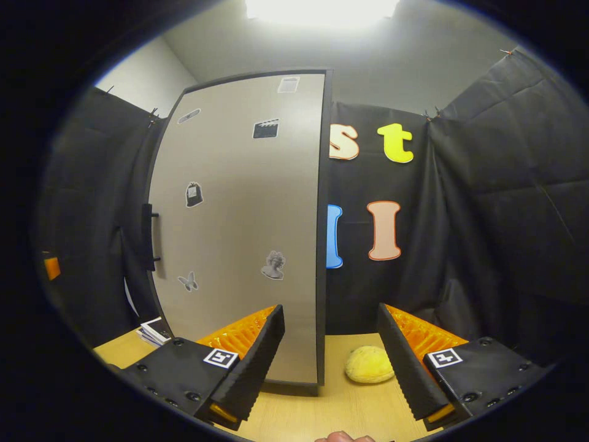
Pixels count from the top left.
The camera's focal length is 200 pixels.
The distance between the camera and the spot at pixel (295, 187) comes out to 31.1 centimetres.
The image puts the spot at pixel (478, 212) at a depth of 53.1 centimetres.
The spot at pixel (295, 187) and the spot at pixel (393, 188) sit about 77.4 centimetres from each other.
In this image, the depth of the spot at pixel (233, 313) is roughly 32.5 centimetres.
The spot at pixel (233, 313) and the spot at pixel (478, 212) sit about 91.9 centimetres from each other.
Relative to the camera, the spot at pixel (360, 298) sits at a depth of 94.1 centimetres.
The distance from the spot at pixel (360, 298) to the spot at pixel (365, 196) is 62.5 centimetres.
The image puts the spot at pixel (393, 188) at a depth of 89.0 centimetres.
